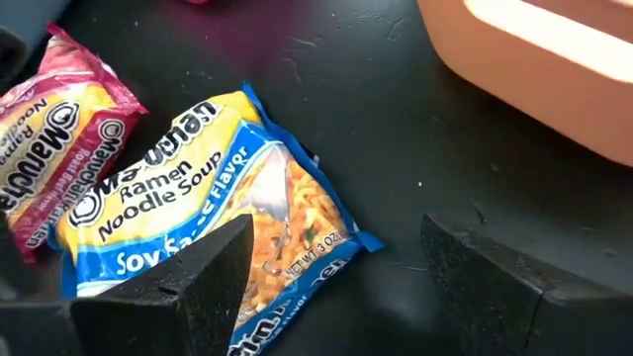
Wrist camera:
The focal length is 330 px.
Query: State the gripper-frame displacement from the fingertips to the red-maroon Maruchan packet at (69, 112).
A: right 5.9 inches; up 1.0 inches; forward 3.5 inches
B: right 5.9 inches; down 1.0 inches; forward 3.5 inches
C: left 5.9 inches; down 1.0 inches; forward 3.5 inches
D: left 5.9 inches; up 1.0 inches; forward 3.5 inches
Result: D
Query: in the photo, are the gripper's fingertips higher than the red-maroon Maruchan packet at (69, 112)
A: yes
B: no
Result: B
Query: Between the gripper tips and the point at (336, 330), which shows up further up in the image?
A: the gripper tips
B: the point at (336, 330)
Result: A
